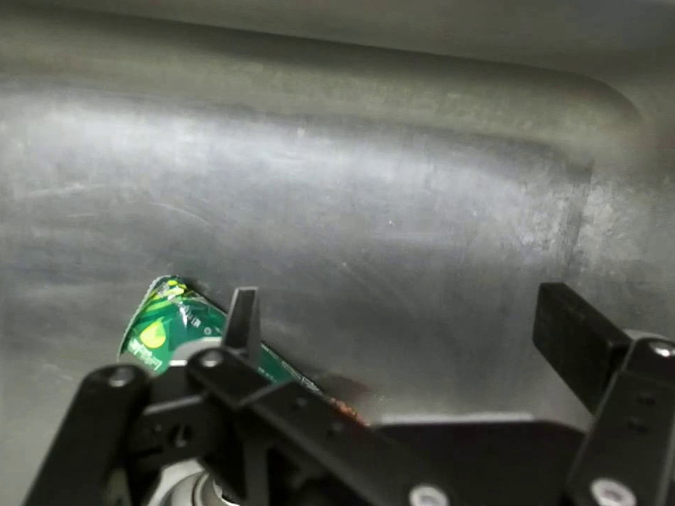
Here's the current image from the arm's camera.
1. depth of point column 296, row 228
~10.1 inches.
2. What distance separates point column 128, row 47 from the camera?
~8.9 inches.
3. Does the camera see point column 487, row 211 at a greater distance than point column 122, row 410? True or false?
True.
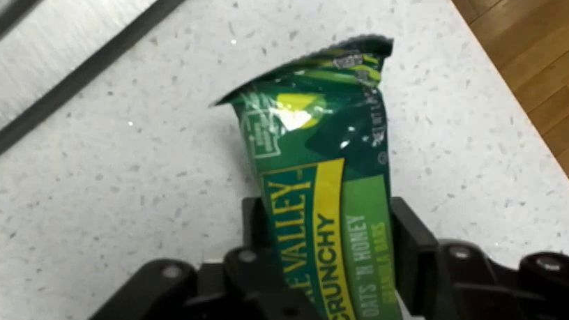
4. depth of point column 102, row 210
~7.5 inches.
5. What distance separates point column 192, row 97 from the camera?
~7.5 inches.
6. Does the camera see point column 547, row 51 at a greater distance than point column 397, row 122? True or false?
True.
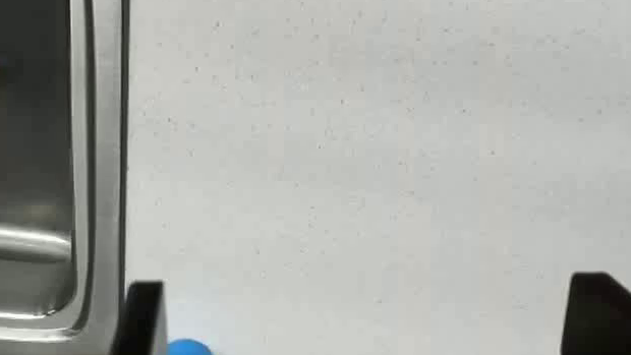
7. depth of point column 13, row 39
~29.2 inches.
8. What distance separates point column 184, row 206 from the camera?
~27.2 inches.
